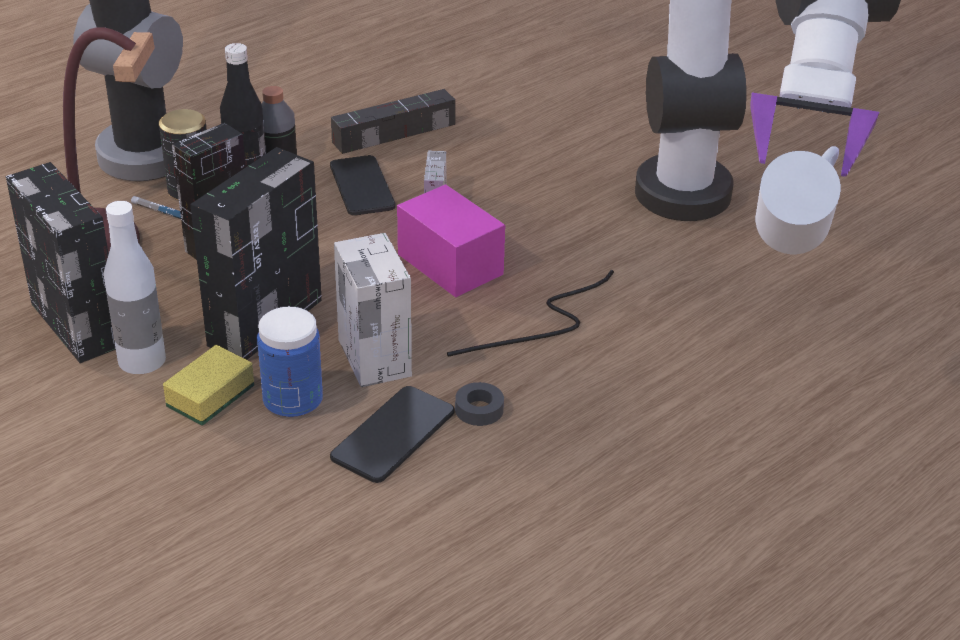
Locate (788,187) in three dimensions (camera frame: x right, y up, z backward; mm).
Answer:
(335, 144, -1646)

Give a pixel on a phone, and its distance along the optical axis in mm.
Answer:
[362, 185], 2248 mm

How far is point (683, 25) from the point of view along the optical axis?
2.076 m

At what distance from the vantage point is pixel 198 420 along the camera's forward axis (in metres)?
1.833

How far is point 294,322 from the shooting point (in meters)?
1.802

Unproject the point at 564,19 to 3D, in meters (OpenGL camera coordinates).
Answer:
(0.151, 0.536, -2.704)

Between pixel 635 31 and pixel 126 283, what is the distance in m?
1.195

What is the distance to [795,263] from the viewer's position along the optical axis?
2126 millimetres

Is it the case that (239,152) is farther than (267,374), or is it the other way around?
(239,152)

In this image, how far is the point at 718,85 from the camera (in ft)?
6.891

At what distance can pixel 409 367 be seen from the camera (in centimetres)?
190.4

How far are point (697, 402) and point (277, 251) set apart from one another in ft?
1.832

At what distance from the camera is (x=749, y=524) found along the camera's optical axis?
172.1 cm

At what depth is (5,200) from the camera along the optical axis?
2.212 meters

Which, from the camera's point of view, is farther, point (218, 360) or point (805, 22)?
point (218, 360)

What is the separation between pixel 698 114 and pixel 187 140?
2.301ft

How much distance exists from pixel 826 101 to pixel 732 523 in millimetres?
489

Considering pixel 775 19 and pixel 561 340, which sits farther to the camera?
pixel 775 19
